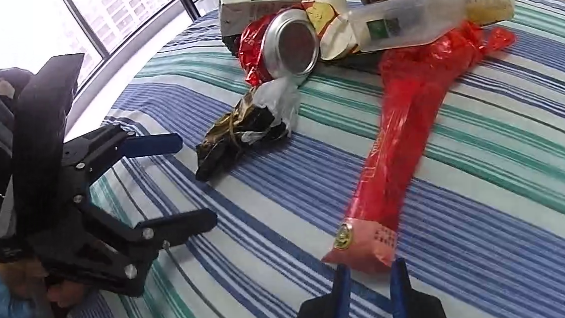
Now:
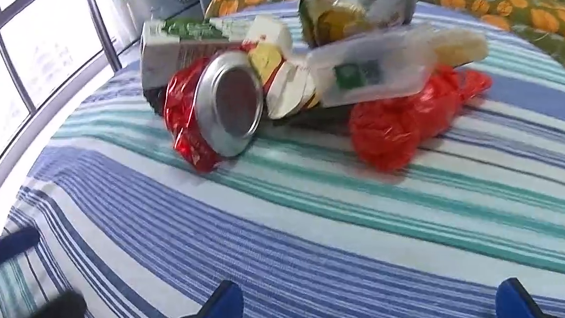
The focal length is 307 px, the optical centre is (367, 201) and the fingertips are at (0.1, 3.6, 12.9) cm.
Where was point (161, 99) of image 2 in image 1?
[237, 44]
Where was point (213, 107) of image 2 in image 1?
[276, 51]
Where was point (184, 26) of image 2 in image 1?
out of view
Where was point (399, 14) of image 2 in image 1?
out of view
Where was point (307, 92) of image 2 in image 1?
[352, 41]
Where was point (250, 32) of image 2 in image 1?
out of view
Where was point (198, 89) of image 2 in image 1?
[265, 38]
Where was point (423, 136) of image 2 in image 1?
[439, 78]
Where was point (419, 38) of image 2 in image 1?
out of view
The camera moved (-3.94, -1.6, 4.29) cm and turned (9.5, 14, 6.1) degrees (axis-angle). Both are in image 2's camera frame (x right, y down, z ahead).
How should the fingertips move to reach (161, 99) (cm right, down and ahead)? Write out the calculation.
Match in image 1: (237, 44)
Lens distortion: too large to triangulate
Estimated depth ≈ 18.9 cm
Right of the camera ≈ -15.9 cm
Down from the camera ≈ -7.8 cm
Offset = (right, down, depth) - fingertips = (-15.9, -7.8, 18.9) - (0.1, 3.6, 12.9) = (-16.0, -11.4, 6.0) cm
Between the fingers? no
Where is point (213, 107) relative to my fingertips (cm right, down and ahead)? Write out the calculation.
Match in image 1: (276, 51)
Lens distortion: too large to triangulate
Estimated depth ≈ 14.8 cm
Right of the camera ≈ -8.5 cm
Down from the camera ≈ -5.2 cm
Offset = (right, down, depth) - fingertips = (-8.5, -5.2, 14.8) - (0.1, 3.6, 12.9) = (-8.6, -8.8, 1.9) cm
Between the fingers? no
